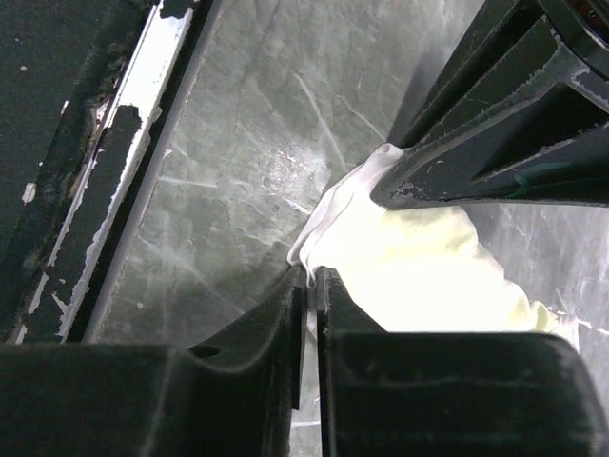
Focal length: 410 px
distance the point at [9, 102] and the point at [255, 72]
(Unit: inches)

2.6 inches

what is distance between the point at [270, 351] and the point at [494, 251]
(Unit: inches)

6.8 inches

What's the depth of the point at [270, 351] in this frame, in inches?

3.2 inches

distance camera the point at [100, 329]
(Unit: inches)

4.8 inches

